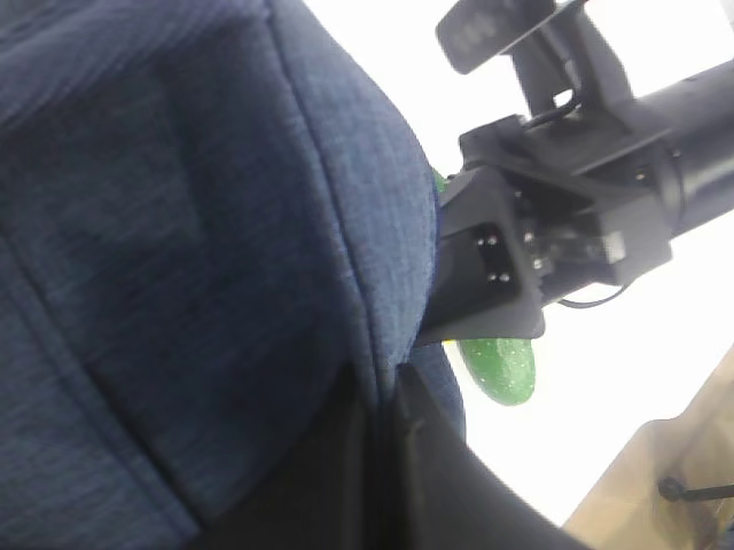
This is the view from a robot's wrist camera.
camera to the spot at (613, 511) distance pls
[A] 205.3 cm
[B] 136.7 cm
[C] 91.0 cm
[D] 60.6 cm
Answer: [B]
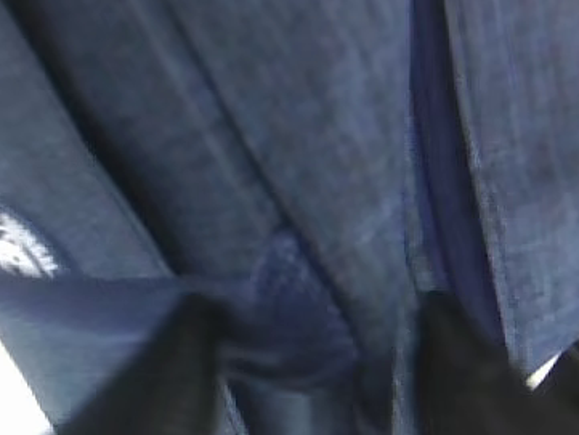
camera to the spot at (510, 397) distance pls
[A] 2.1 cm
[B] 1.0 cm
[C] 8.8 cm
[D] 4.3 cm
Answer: [C]
